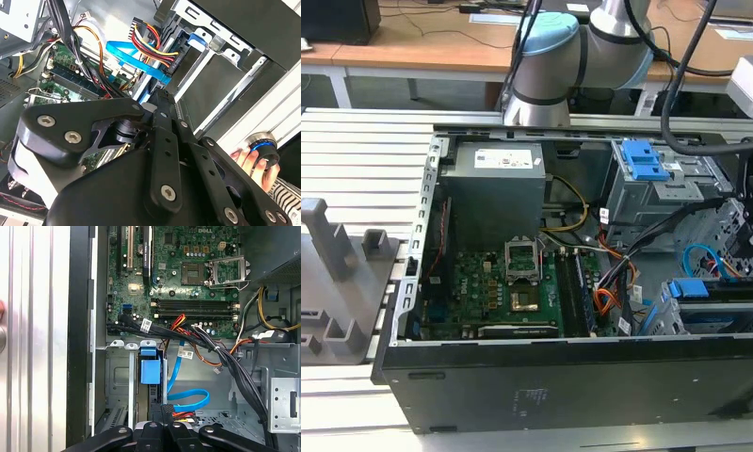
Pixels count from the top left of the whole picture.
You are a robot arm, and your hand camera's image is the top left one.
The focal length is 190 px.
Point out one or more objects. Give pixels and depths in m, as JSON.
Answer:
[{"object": "blue-ringed knob", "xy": [261, 143], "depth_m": 0.407}]

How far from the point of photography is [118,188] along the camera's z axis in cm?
6.3

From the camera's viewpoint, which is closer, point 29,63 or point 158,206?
point 158,206

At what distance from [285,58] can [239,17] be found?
0.192 ft

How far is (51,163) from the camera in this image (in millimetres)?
66

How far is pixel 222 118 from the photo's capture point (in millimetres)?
197

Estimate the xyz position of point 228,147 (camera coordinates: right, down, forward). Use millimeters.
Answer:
(189, 84, 445)

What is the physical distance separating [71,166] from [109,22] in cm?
29.5

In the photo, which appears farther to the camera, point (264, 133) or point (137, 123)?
point (264, 133)

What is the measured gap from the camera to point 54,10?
19.2cm

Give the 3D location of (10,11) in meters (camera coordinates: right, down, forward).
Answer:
(-0.119, -0.086, 0.159)

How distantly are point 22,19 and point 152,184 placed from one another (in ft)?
0.602

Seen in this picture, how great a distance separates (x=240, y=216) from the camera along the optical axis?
2.65 inches

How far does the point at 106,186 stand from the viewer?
0.062 metres

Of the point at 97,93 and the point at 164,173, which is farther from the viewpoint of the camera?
the point at 97,93

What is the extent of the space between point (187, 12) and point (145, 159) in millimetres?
127

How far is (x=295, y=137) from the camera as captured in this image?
0.630 m

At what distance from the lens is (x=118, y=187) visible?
64 millimetres
